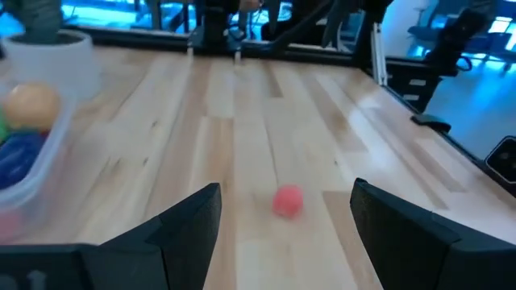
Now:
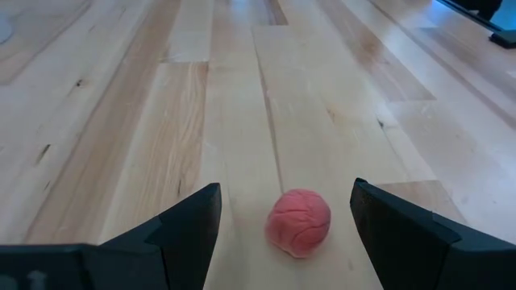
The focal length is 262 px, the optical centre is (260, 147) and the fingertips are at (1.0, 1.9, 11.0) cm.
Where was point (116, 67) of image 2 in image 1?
[175, 116]
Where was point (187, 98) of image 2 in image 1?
[222, 139]
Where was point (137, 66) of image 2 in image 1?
[188, 116]
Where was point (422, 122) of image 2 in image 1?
[360, 164]
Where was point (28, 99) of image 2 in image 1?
[126, 131]
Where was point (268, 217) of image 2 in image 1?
[273, 199]
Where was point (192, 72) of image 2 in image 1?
[223, 124]
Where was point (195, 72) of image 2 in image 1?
[225, 124]
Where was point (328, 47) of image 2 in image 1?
[309, 115]
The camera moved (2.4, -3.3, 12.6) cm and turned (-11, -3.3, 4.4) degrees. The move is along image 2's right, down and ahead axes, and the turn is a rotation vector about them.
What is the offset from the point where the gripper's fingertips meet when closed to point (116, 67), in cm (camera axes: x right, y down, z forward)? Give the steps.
In image 1: (175, 116)
Lens distortion: small
Without the rotation = (175, 116) rotated by (11, 3.3, -4.4) degrees = (184, 71)
Shift in x = 184 - 116 = 68 px
Pixels from centre = 184 - 260 = -76 px
Depth = (focal length * move right - pixels from centre * move ahead) / shift = (262 * 2.4 - (-76) * 12.6) / 68 = (628.8 - (-957.6)) / 68 = 1586.4 / 68 = 23.3 cm
Right of the camera ~ -12.9 cm
Down from the camera ~ -7.3 cm
From the fingertips = (right, down, depth) - fingertips = (-12.9, -7.3, 23.3) - (1.0, 1.9, 11.0) = (-13.9, -9.2, 12.3) cm
Is that point where the fingertips would close? no
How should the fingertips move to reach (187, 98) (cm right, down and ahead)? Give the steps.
In image 1: (222, 139)
Lens distortion: small
Without the rotation = (222, 139) rotated by (11, 3.3, -4.4) degrees = (234, 90)
Shift in x = 234 - 187 = 47 px
Pixels from centre = 234 - 260 = -26 px
Depth = (focal length * move right - pixels from centre * move ahead) / shift = (262 * 2.4 - (-26) * 12.6) / 47 = (628.8 - (-327.6)) / 47 = 956.4 / 47 = 20.3 cm
Right of the camera = (x - centre x) * depth / focal length = (187 - 260) * 20.3 / 262 = -5.7 cm
Down from the camera = (y - centre y) * depth / focal length = (98 - 147) * 20.3 / 262 = -3.8 cm
From the fingertips = (right, down, depth) - fingertips = (-5.7, -3.8, 20.3) - (1.0, 1.9, 11.0) = (-6.7, -5.7, 9.3) cm
Is that point where the fingertips would close? no
